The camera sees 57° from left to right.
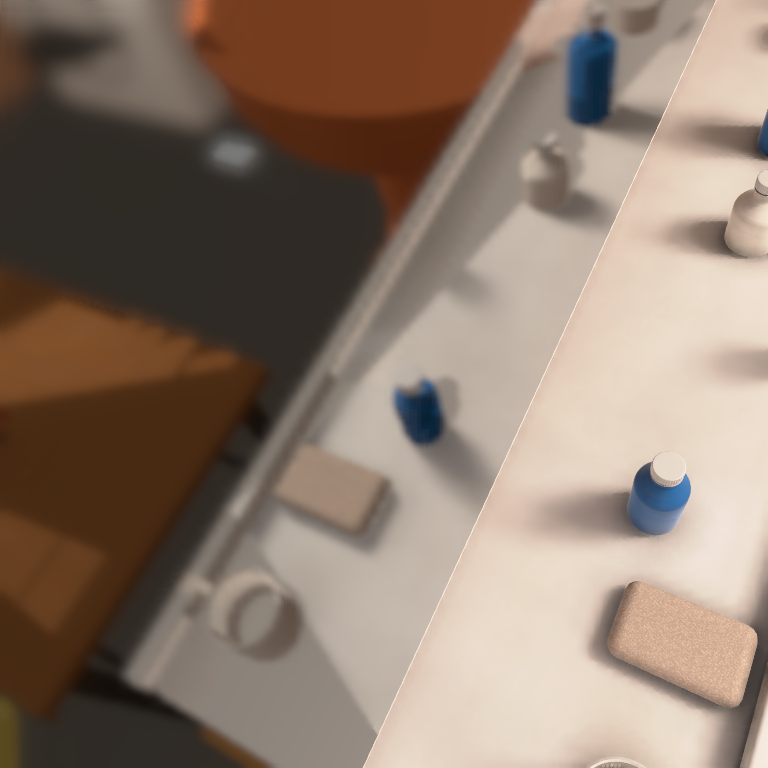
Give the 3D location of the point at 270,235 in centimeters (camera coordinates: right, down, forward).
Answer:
(-4.2, -5.5, 26.6)

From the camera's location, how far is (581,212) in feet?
2.346

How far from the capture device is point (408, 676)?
82.3cm

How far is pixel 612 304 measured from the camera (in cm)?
102.2

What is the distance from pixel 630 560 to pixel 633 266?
0.440 metres

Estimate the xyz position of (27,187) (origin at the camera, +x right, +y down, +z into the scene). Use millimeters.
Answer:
(-86, -48, 173)

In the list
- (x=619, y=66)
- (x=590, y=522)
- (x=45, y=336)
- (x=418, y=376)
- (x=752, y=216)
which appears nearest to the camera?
(x=45, y=336)

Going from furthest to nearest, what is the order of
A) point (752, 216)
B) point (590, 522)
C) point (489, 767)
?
point (752, 216), point (590, 522), point (489, 767)

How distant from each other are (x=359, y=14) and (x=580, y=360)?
0.776 metres

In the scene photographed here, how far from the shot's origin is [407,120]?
33.2 cm

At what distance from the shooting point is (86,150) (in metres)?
0.184

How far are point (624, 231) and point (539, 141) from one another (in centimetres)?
61.9

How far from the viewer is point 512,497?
90.6 cm

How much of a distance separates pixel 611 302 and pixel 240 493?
833 millimetres

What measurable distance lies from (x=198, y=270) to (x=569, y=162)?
1.517ft

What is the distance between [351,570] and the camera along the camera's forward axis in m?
0.455

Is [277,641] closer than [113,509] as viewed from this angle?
No

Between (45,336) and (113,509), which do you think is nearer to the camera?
(45,336)

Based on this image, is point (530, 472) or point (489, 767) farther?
point (530, 472)

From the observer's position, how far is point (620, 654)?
0.769m

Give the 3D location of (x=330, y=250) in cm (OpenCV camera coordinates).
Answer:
(-2.3, -5.8, 30.7)

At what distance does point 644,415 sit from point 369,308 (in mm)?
670

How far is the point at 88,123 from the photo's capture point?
18.2cm
